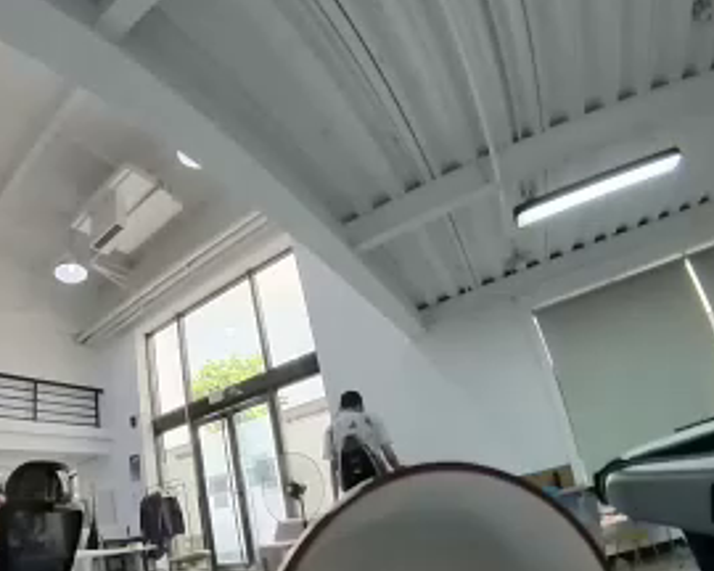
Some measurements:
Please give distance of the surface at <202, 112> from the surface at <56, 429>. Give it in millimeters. approx 6382 mm
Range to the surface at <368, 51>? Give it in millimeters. It's roughly 1834 mm from the lens.
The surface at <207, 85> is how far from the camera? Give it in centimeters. It's 165.8 cm away.
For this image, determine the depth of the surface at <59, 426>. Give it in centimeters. Approximately 519.5 cm.
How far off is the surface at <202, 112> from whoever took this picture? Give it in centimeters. Depth: 156.0 cm.
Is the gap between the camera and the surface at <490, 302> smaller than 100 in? Nope
